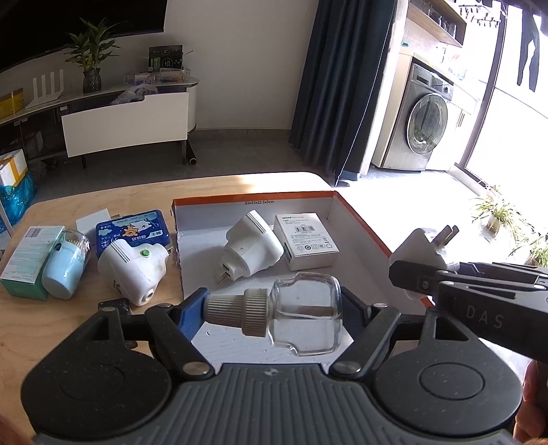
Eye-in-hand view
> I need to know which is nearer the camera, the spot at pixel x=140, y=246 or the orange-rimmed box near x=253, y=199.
the spot at pixel x=140, y=246
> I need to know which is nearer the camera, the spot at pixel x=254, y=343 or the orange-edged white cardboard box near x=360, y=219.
the spot at pixel x=254, y=343
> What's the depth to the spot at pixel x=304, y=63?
approximately 1359 millimetres
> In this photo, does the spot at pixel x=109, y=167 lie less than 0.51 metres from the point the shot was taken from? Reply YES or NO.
NO
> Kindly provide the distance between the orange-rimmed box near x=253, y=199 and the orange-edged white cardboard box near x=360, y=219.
approximately 138 millimetres
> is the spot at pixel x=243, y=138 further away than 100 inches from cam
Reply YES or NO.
NO
